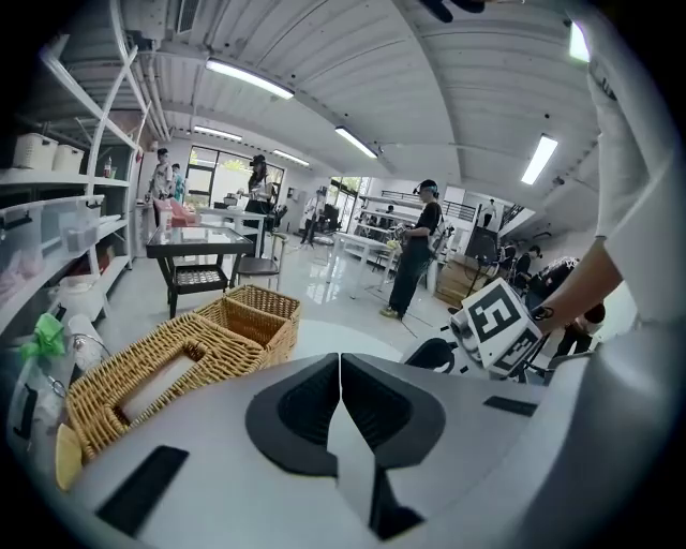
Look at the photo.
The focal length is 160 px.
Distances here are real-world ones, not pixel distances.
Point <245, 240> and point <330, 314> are 43.8 in apart.
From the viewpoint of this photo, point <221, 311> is 9.2 in away.
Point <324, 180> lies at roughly 195.4 in from the camera.
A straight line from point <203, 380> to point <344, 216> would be 207.8 in long.
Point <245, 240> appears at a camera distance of 39.3 in.
